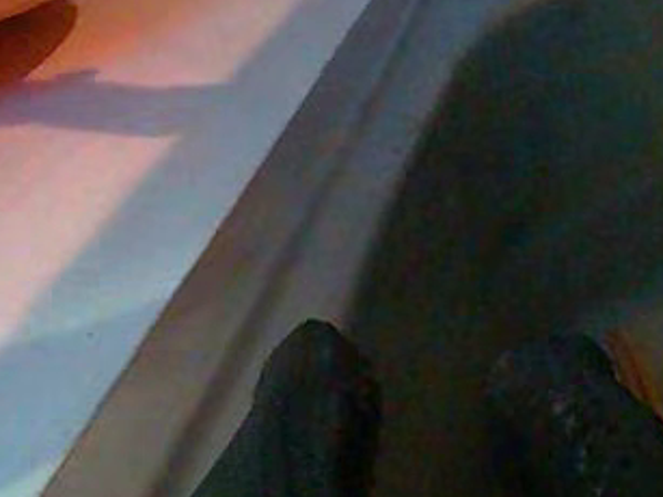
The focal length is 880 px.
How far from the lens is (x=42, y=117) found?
0.857ft

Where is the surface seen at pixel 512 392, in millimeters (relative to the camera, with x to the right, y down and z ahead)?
(19, 15, 90)

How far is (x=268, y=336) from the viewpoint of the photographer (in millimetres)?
154

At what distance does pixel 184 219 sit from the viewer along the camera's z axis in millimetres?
200

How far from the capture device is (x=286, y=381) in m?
0.089

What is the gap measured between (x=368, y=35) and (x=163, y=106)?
0.065 m

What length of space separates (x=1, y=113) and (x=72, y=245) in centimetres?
8.8

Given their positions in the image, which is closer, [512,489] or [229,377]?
[512,489]

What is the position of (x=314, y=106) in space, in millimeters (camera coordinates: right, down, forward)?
(-4, -37, 233)

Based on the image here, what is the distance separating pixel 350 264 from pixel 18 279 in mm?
75

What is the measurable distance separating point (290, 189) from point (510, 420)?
117mm

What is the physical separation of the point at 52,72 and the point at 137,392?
0.557ft

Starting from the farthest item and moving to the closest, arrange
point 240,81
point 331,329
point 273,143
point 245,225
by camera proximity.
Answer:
point 240,81, point 273,143, point 245,225, point 331,329

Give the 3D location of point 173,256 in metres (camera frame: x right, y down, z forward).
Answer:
(-0.033, 0.002, 0.187)

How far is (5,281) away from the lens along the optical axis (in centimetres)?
19.2

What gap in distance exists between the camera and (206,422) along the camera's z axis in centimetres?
13.8

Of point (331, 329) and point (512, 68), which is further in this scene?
point (512, 68)

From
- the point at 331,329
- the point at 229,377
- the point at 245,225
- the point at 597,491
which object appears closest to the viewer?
the point at 597,491

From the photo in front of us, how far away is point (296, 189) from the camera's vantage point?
0.648 feet

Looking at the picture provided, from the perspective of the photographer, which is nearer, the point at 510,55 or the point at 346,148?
the point at 346,148

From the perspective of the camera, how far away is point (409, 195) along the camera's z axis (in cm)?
19.9

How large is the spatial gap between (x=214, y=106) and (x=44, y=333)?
9.8 centimetres

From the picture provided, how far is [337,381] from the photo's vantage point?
0.089 meters
